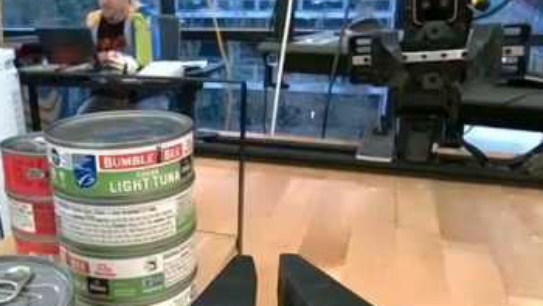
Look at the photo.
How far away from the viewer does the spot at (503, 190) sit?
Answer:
704 mm.
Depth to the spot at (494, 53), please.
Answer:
537 mm.
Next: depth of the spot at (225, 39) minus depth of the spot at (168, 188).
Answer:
3099 mm.
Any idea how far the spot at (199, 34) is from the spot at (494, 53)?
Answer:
3071 mm.
